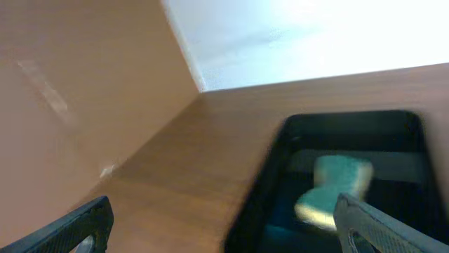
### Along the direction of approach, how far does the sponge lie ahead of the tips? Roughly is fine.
13 cm

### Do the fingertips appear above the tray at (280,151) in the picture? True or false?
False

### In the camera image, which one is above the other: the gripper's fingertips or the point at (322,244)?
The gripper's fingertips

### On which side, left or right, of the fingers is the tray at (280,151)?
Right

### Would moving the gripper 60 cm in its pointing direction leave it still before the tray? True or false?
False

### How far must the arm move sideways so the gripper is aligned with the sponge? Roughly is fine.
12 cm to the right

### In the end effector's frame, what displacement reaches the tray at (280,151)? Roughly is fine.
9 cm to the right, 12 cm down, 24 cm forward

